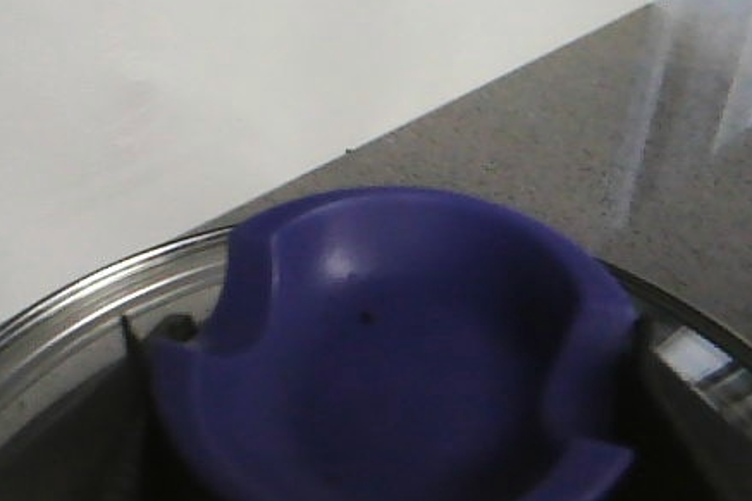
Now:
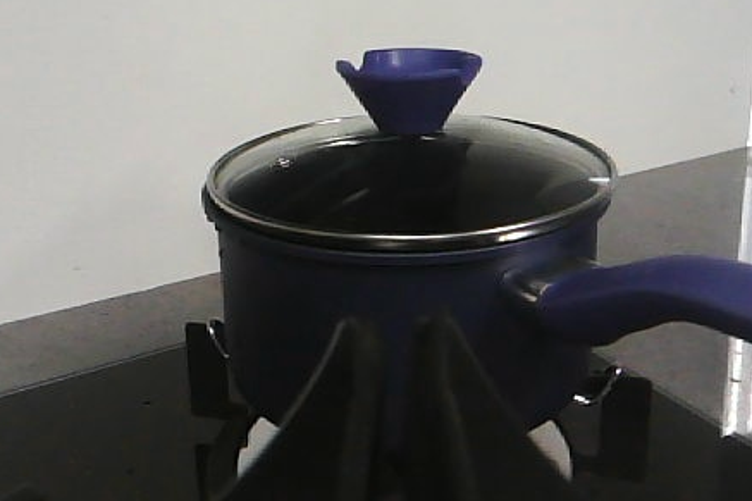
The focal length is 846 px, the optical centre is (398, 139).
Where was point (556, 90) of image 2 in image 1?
out of view
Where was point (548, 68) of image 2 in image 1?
out of view
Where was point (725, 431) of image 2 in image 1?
out of view
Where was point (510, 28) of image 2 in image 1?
out of view
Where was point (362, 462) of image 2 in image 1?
on the gripper
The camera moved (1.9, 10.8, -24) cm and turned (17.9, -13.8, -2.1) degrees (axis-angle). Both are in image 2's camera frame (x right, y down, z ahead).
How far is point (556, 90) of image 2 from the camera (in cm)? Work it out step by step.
Match in image 1: out of view, so can't triangulate
Estimated depth ≈ 74.2 cm
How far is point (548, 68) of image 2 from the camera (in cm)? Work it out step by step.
Match in image 1: out of view, so can't triangulate
Estimated depth ≈ 73.1 cm
